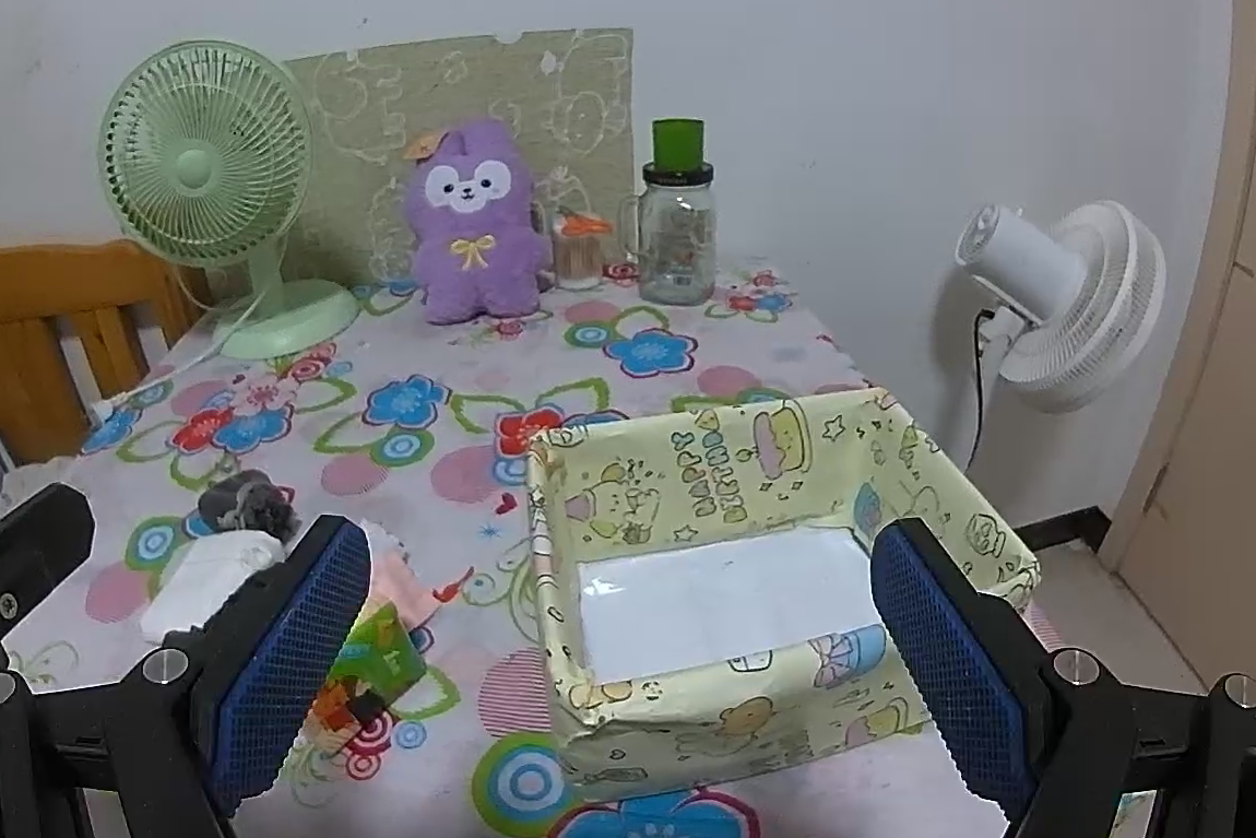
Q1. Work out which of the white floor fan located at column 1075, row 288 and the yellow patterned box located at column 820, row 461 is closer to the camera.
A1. That would be the yellow patterned box.

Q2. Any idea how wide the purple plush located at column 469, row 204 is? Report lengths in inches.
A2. I'd say 4.8 inches.

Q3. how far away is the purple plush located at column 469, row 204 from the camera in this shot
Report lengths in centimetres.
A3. The purple plush located at column 469, row 204 sits about 66.1 centimetres away.

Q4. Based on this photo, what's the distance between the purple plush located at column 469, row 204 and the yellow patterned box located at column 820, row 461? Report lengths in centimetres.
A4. Somewhere around 45.3 centimetres.

